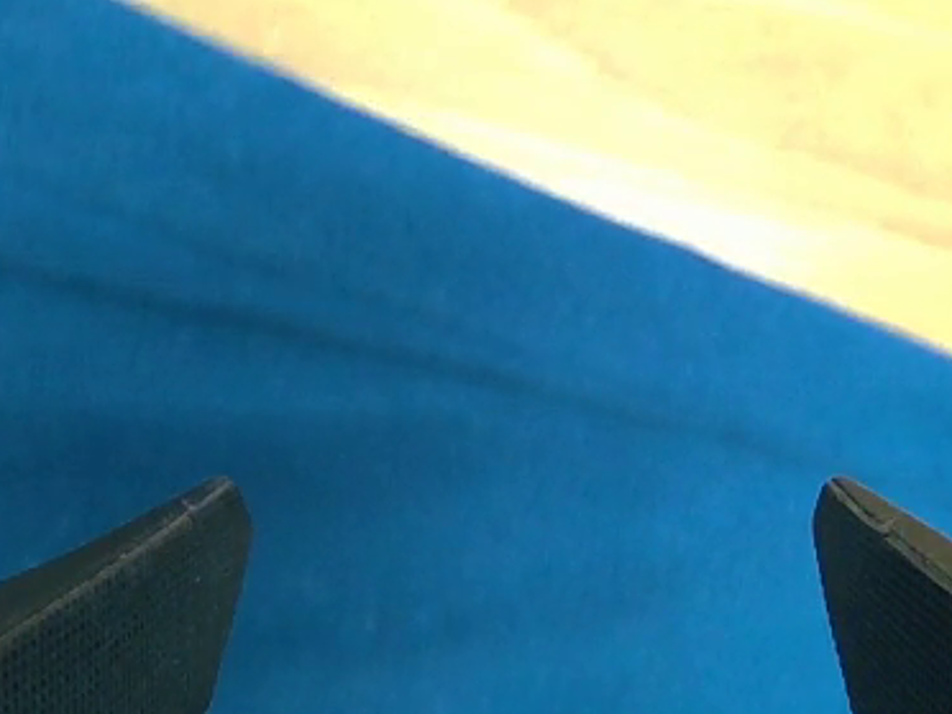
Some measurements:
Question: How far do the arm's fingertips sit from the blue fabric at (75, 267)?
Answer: 82 mm

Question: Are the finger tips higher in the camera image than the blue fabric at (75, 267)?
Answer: no

